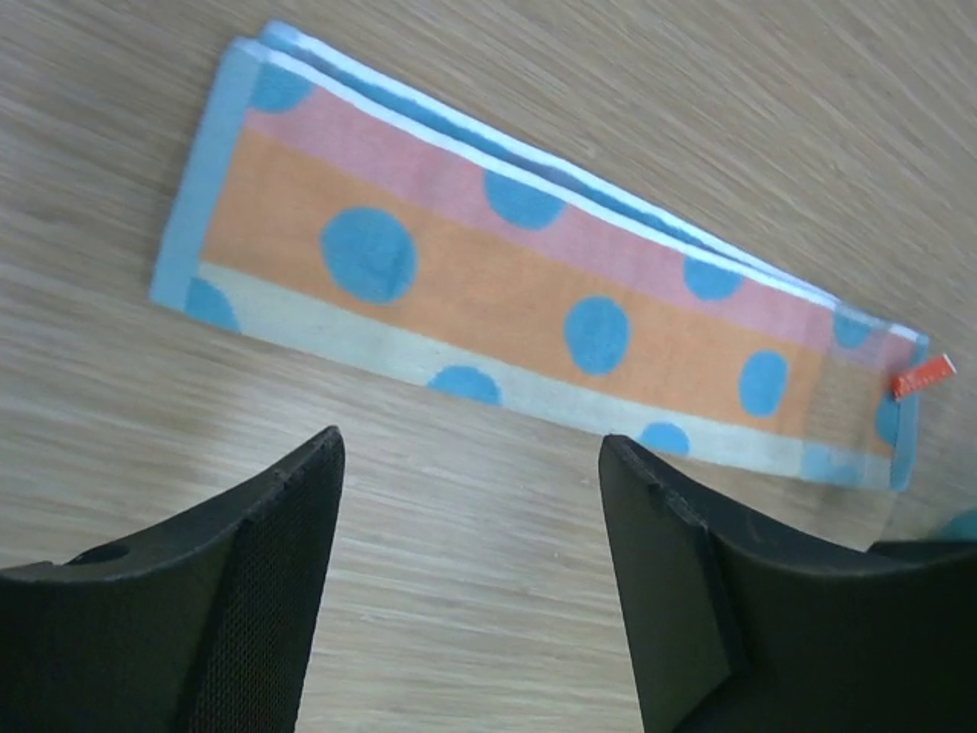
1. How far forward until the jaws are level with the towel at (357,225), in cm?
15.4cm from the fingertips.
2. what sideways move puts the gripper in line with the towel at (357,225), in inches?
Best guess: 2.3in to the left.
